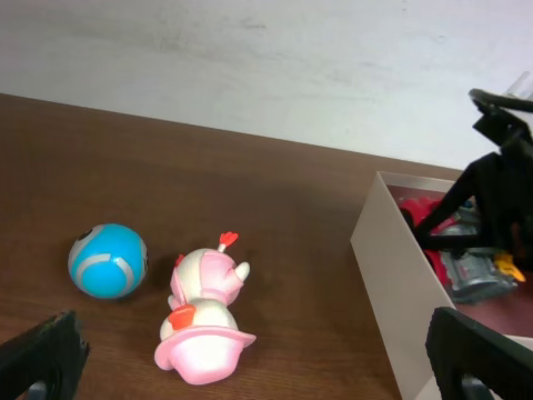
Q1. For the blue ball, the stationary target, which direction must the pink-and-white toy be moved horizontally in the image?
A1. left

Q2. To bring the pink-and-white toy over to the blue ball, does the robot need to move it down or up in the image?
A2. up

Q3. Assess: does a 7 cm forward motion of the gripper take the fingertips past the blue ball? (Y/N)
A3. N

